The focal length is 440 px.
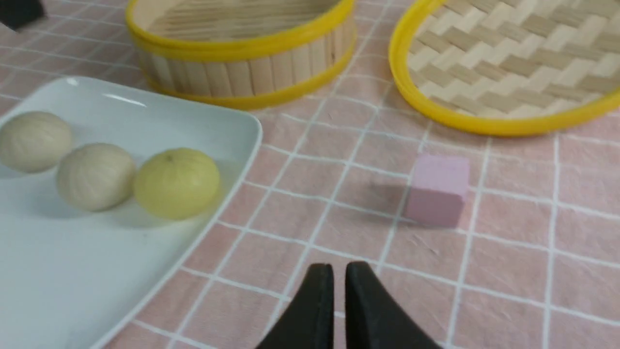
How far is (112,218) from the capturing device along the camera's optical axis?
308 mm

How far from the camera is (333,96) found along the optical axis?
39.8 centimetres

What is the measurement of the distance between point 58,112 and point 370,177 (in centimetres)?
28.9

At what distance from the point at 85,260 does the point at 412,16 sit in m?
0.358

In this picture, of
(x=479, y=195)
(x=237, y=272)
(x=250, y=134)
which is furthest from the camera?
(x=250, y=134)

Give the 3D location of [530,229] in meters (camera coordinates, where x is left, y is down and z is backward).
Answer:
(-0.135, 0.030, -0.281)

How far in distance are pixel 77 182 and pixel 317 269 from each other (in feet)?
0.792

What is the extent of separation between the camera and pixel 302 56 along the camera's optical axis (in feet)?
1.245

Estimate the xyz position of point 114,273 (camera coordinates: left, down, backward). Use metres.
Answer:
(0.128, 0.057, -0.276)

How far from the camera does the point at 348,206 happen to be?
0.305m

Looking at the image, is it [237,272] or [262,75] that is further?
[262,75]

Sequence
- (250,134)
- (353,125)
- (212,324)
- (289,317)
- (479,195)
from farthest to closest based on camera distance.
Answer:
(353,125), (250,134), (479,195), (212,324), (289,317)

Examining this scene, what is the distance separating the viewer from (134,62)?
47.0 centimetres

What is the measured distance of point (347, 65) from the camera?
0.434 meters

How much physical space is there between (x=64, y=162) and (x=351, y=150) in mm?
204

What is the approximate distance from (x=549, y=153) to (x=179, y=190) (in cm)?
26.5

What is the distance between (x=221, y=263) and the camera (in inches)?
11.04

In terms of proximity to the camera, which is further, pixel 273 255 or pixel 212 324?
pixel 273 255

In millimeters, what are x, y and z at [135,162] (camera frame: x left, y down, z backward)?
(145, -16, -350)

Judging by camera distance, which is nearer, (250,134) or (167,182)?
(167,182)

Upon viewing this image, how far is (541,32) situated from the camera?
39.1cm

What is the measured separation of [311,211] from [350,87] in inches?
5.96

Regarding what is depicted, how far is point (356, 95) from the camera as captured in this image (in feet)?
1.301
